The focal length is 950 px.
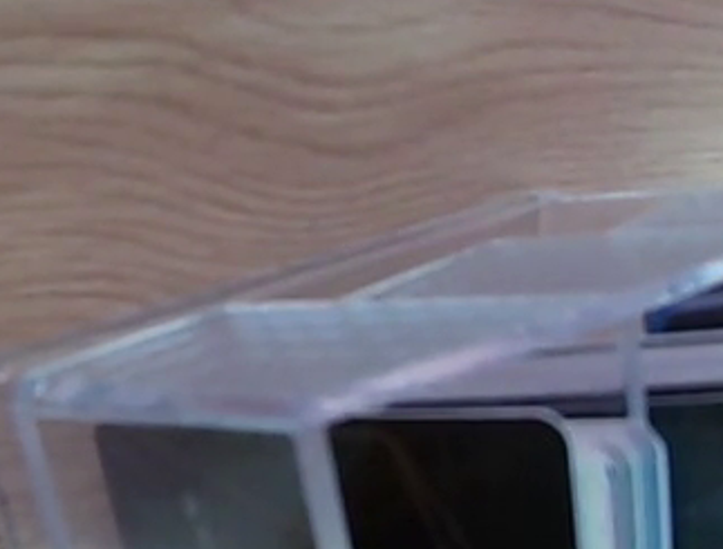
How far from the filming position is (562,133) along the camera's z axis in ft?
0.506

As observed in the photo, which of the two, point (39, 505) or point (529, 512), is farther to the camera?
point (39, 505)

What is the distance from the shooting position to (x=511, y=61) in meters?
0.147

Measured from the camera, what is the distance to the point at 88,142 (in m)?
0.107

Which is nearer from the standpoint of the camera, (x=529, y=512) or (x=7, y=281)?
(x=529, y=512)

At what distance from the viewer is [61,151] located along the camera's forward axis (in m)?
0.105

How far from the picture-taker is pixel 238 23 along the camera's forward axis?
4.66 inches

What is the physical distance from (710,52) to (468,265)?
3.41 inches

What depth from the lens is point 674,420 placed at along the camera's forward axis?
0.088 m

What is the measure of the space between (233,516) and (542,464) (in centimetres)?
3.0

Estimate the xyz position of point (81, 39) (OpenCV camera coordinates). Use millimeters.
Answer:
(-33, -28, 106)

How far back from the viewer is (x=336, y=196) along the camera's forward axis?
12.8 centimetres

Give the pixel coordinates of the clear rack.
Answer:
(240, 404)

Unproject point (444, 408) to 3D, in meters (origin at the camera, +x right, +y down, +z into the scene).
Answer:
(0.008, 0.012, 0.084)

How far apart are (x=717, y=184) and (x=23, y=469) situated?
0.143m

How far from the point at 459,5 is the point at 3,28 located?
70 mm

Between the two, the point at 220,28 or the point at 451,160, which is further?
the point at 451,160

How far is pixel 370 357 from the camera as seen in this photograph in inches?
3.64
